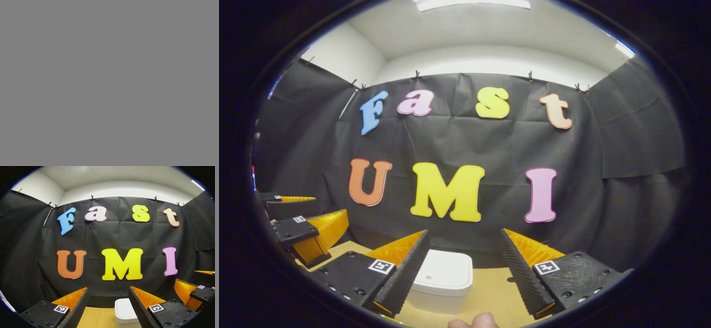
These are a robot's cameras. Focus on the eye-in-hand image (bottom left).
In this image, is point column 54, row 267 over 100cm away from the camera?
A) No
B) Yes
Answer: A)
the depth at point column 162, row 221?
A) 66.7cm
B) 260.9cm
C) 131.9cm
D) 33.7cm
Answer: A)
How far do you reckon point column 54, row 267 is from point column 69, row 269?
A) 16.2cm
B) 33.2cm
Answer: A)
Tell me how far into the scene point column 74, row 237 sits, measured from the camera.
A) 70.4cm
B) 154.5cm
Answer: A)
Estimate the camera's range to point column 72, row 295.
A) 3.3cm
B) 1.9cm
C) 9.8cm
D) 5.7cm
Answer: C)
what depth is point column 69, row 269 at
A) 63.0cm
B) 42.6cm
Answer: A)
